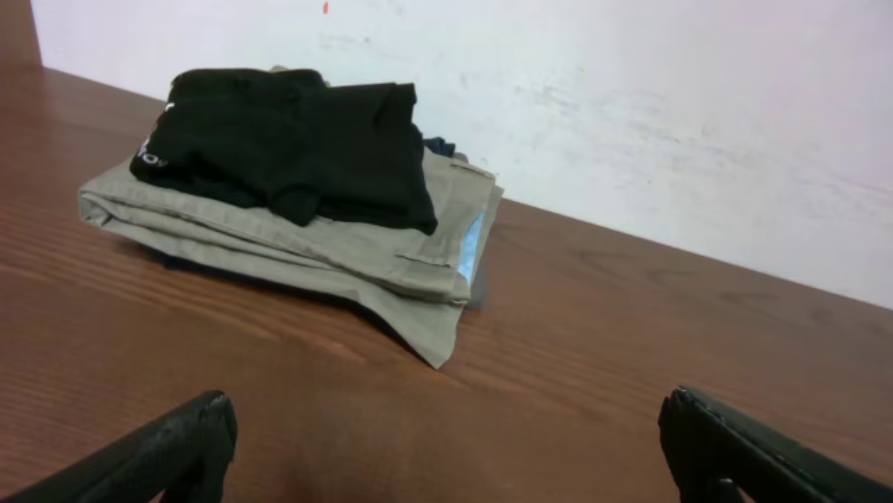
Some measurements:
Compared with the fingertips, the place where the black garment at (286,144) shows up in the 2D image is higher.
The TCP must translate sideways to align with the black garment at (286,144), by 12.1 centimetres left.
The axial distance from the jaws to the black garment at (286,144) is 26.3 centimetres.
